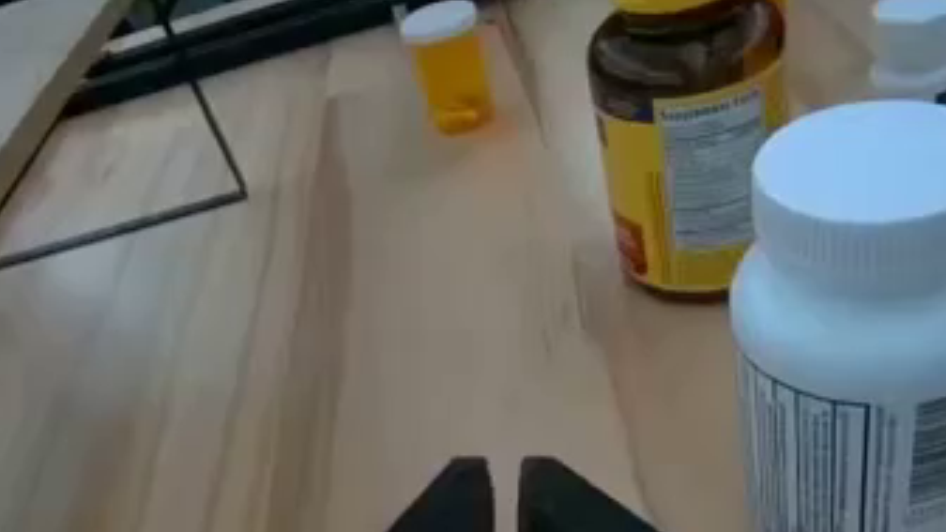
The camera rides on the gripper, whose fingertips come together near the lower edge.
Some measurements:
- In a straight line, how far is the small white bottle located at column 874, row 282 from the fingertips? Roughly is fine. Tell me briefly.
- That's about 0.13 m.
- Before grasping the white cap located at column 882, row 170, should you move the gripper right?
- yes
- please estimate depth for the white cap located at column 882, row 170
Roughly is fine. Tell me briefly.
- Somewhere near 0.20 m.
